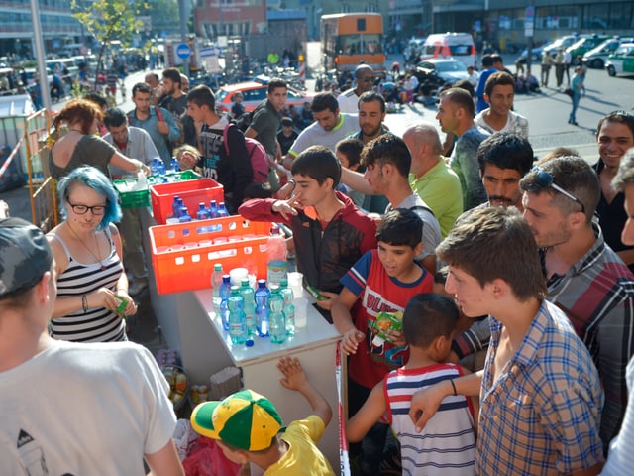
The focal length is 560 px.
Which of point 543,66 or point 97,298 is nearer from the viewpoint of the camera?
point 97,298

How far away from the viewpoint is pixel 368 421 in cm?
277

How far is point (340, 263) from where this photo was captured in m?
3.62

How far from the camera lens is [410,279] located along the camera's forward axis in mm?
3184

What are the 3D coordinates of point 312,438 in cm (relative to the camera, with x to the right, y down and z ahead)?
(-2, 97, 269)

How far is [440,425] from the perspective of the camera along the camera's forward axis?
2596 millimetres

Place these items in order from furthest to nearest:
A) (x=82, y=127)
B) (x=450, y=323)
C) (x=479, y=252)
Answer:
1. (x=82, y=127)
2. (x=450, y=323)
3. (x=479, y=252)

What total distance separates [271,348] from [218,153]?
3.40m

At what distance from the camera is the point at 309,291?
12.8 feet

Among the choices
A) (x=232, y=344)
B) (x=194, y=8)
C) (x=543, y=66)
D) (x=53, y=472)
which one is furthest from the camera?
(x=194, y=8)

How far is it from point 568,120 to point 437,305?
1766cm

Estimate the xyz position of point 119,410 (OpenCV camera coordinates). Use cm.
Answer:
(-64, 56, 180)

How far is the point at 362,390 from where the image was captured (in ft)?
11.5

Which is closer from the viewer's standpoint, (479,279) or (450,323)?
(479,279)

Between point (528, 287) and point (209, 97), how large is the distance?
5048mm

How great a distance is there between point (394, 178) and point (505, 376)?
1.87 metres

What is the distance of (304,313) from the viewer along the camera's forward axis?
136 inches

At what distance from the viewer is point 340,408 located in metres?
2.92

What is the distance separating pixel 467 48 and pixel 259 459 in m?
33.7

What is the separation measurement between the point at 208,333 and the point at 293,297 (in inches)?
60.1

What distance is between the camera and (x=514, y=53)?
51000 millimetres

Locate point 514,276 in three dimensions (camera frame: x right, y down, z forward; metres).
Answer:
(0.75, 0.14, 2.11)

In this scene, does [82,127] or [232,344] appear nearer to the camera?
[232,344]
